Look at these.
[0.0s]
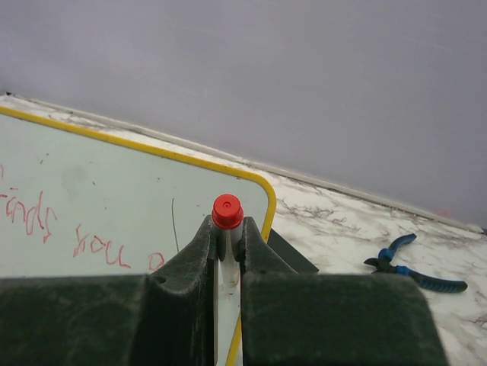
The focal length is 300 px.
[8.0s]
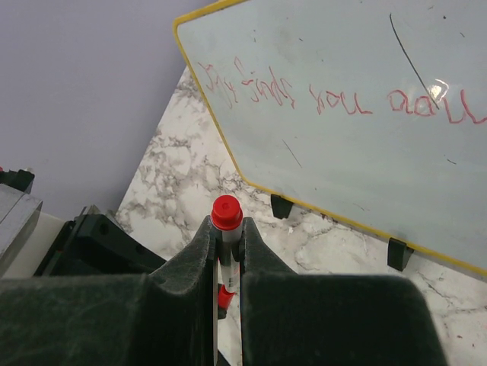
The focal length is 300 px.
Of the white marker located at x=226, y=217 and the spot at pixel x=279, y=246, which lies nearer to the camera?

the white marker located at x=226, y=217

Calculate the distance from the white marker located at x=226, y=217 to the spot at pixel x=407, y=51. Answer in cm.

13.0 centimeters

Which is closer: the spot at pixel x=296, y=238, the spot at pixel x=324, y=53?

the spot at pixel x=324, y=53

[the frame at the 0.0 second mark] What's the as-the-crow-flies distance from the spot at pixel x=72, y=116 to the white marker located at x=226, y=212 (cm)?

70.8 centimeters

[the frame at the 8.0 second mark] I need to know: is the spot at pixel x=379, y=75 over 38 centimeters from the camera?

no

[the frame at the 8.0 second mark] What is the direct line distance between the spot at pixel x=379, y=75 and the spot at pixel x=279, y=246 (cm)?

23.6 centimeters

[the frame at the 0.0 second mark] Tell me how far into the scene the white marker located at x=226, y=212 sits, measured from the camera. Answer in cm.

9.8 centimeters

